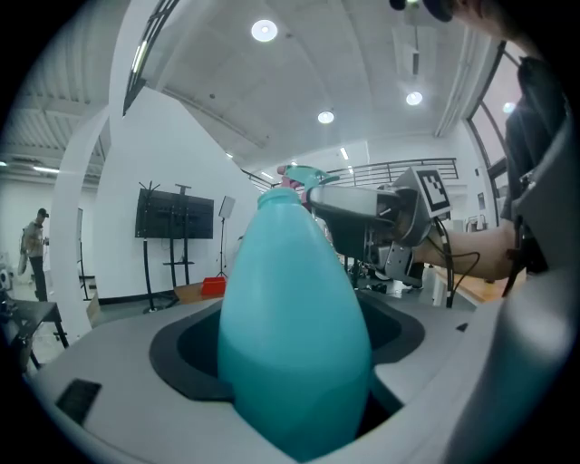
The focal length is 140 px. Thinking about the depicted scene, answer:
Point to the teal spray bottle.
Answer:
[295, 335]

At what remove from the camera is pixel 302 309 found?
0.055m

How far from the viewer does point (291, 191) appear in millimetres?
107

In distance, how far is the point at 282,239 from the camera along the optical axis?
0.074 metres

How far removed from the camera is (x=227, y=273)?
6.973ft

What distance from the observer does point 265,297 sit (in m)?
0.058

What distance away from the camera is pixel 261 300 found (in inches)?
2.26

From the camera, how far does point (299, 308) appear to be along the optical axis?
0.181ft

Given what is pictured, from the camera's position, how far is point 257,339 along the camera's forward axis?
0.164ft
